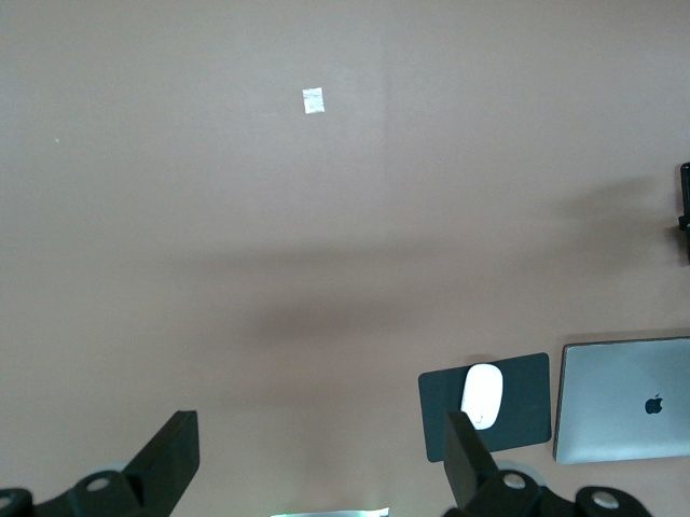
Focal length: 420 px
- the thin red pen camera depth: Not in view
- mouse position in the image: (483, 393)
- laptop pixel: (625, 401)
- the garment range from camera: Not in view
